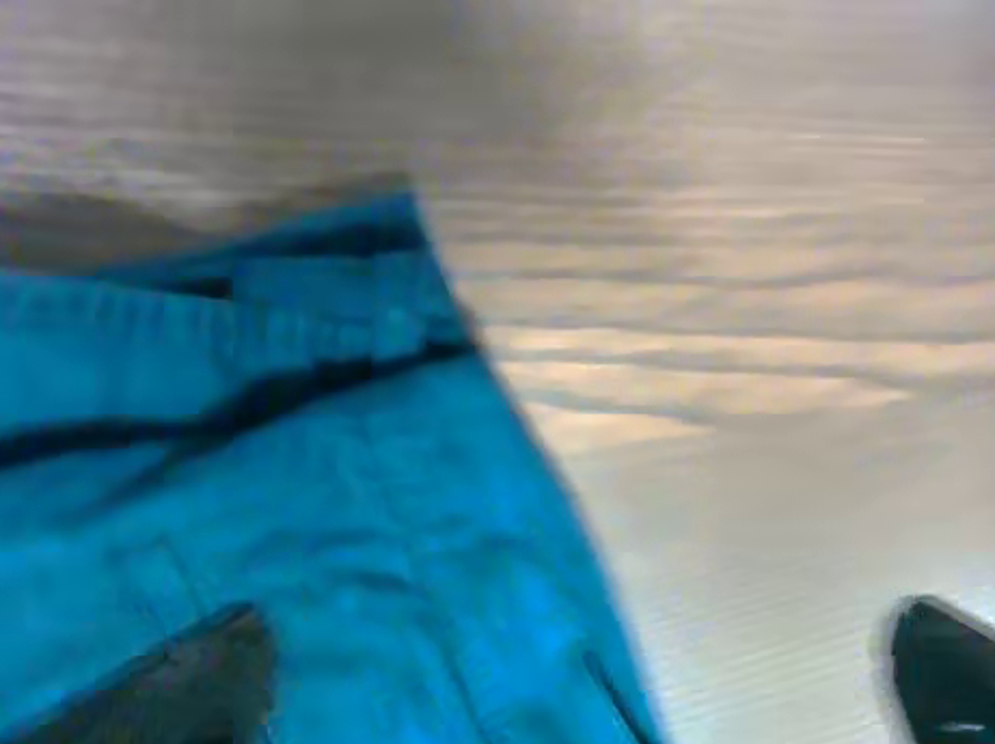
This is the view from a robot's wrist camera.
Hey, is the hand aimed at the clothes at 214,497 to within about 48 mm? no
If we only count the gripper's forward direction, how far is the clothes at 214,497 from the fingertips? 94 mm
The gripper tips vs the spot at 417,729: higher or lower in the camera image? higher
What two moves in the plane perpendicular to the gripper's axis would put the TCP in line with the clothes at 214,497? left: 105 mm, then down: 43 mm
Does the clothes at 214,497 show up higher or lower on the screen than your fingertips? higher
